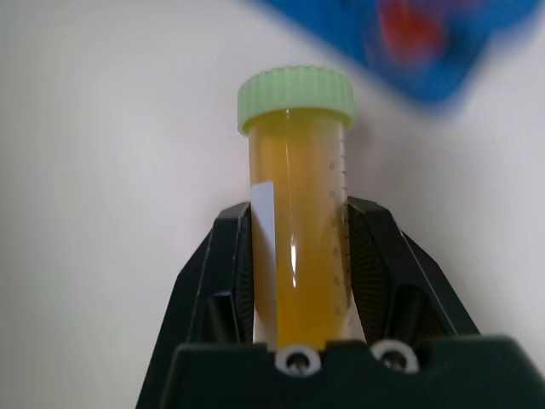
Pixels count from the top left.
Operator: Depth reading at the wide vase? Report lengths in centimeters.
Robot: I don't see any wide vase in this image.
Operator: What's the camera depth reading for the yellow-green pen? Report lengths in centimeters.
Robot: No yellow-green pen in view, so I can't say.
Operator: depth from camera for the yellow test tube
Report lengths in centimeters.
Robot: 8.5 cm.
